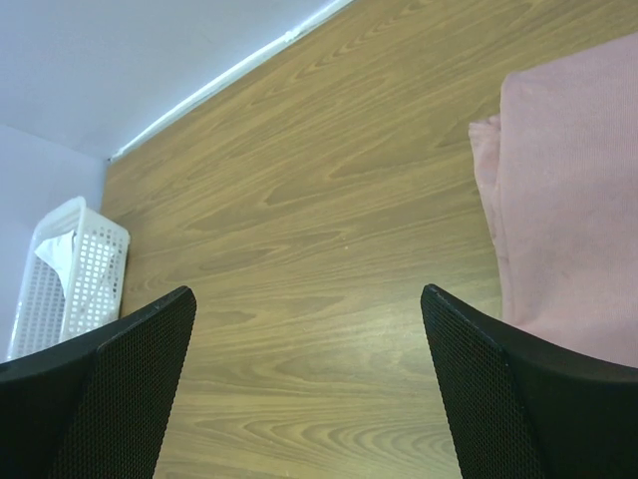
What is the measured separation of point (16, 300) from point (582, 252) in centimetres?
95.4

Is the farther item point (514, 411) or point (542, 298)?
point (542, 298)

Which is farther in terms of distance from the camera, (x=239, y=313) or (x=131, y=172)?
(x=131, y=172)

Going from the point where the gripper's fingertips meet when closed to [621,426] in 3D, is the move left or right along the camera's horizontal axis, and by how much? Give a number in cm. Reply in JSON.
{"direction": "right", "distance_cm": 4.7}

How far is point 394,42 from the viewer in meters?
0.446

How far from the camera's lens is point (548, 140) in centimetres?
23.6

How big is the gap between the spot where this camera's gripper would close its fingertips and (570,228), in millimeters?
167

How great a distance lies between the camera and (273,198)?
0.517 meters

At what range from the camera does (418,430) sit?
1.091 feet

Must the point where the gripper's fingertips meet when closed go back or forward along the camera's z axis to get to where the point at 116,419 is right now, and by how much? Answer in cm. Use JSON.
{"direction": "back", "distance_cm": 5.7}

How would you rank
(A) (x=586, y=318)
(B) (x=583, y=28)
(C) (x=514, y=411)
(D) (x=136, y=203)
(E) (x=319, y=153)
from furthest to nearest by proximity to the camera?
(D) (x=136, y=203) → (E) (x=319, y=153) → (B) (x=583, y=28) → (A) (x=586, y=318) → (C) (x=514, y=411)

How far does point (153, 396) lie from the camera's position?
11.1cm

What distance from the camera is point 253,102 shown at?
59.6 cm

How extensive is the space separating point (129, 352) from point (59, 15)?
666mm

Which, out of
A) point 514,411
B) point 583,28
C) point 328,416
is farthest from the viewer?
point 328,416

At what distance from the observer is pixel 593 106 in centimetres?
22.7

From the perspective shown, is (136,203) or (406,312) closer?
(406,312)

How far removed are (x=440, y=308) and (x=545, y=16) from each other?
0.348 m

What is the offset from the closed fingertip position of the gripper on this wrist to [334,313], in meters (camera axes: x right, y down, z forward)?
(0.019, 0.057, 0.266)

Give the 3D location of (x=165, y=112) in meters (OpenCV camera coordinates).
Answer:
(-0.315, -0.261, 0.786)

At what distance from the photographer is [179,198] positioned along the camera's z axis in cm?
67.2

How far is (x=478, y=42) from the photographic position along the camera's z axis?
1.240 feet

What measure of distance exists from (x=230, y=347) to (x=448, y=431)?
11.42 inches

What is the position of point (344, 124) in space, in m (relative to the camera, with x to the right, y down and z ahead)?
(0.027, -0.140, 0.466)

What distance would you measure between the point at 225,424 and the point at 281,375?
0.112 m

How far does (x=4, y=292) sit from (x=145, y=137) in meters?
0.417

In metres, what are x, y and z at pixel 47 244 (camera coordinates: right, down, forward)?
(-0.570, 0.007, 0.804)
